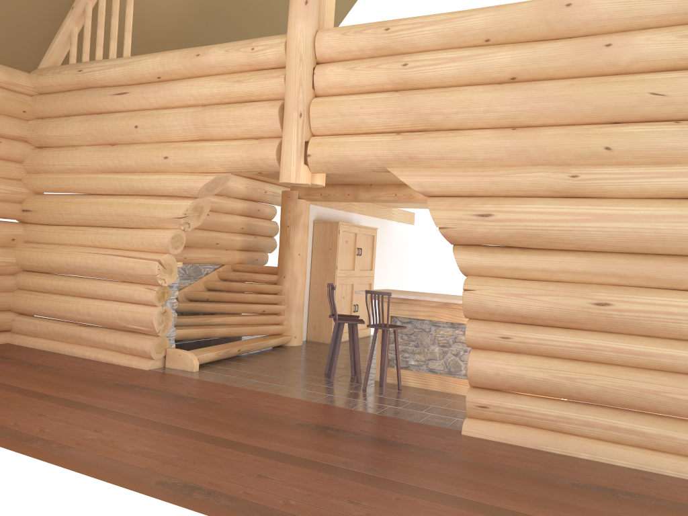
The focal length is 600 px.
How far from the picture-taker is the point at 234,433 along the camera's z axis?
5699mm

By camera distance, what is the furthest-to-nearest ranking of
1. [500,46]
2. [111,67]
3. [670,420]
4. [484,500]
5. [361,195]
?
1. [361,195]
2. [111,67]
3. [500,46]
4. [670,420]
5. [484,500]

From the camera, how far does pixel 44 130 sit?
30.9 feet

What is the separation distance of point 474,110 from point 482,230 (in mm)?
1275

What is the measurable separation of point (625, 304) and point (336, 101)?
3817mm

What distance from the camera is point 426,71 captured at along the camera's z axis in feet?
21.5

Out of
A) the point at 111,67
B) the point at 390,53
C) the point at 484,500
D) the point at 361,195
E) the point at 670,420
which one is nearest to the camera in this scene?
the point at 484,500

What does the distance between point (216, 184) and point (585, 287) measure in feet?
15.8

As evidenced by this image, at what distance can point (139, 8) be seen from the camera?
10.2 metres

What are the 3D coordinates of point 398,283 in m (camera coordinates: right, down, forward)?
(1.48, 0.68, 16.14)

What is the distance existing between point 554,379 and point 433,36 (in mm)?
3828

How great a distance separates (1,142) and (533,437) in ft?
28.6

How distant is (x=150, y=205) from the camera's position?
848 centimetres

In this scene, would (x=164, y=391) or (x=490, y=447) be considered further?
(x=164, y=391)

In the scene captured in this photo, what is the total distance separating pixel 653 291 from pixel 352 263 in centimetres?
737

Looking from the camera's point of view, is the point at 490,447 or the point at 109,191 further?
the point at 109,191

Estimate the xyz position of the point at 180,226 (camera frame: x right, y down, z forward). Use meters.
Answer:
(-2.27, -0.43, 8.28)

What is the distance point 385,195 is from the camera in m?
10.3

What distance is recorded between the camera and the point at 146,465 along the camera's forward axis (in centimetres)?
474

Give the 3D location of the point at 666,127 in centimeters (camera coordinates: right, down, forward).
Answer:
(295, -119, 544)

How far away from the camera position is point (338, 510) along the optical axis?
4123mm

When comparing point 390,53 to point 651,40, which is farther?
point 390,53

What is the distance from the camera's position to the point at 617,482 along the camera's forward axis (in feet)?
16.4
